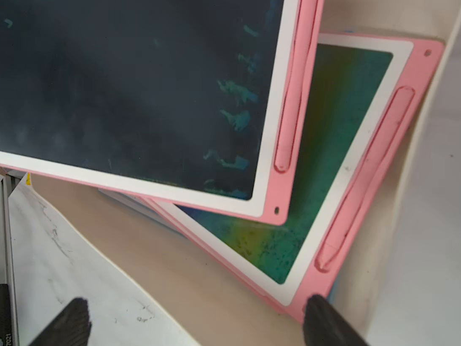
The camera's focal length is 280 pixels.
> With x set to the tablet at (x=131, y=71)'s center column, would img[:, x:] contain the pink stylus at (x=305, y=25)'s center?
yes
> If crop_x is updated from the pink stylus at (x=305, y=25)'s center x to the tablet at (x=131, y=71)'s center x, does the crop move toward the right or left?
left
